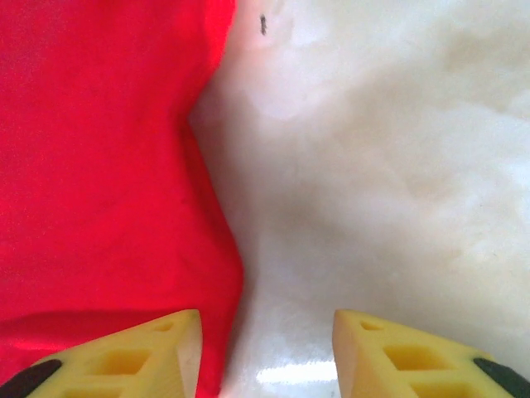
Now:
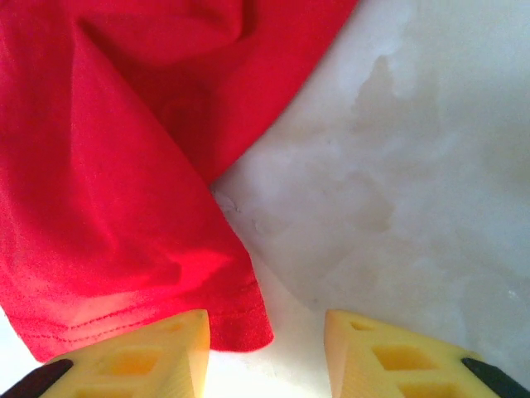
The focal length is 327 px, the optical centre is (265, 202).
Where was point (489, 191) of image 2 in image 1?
[267, 243]
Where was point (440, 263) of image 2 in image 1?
[258, 300]
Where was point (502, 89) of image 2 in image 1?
[252, 176]
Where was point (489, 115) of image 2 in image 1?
[252, 194]
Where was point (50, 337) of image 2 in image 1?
out of view
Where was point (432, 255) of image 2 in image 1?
[252, 295]
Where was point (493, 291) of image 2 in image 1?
[292, 313]
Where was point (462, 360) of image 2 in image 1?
on the gripper
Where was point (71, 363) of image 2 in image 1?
on the gripper
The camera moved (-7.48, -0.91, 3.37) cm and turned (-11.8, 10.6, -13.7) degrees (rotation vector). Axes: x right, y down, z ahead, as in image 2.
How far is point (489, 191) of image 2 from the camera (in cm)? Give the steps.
Match in image 1: (267, 243)
Lens distortion: small
Corrected for the turn = (267, 243) rotated by (11.8, -10.6, 13.7) degrees = (205, 168)
Disparity in x = 205 - 489 = -284 px
Pixels from centre = 205 - 265 = -60 px
Depth = (focal length * move right - pixels from centre * move ahead) / disparity = (327 * (-7.48) - (-60) * 3.37) / (-284) = (-2445.96 - (-202.2)) / (-284) = -2243.76 / (-284) = 7.9 cm
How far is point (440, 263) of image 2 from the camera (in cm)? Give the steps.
Match in image 1: (258, 300)
Lens distortion: small
Corrected for the turn = (258, 300) rotated by (11.8, -10.6, 13.7) degrees = (183, 220)
Disparity in x = 183 - 440 = -257 px
Pixels from centre = 183 - 265 = -82 px
Depth = (focal length * move right - pixels from centre * move ahead) / disparity = (327 * (-7.48) - (-82) * 3.37) / (-257) = (-2445.96 - (-276.34)) / (-257) = -2169.62 / (-257) = 8.4 cm
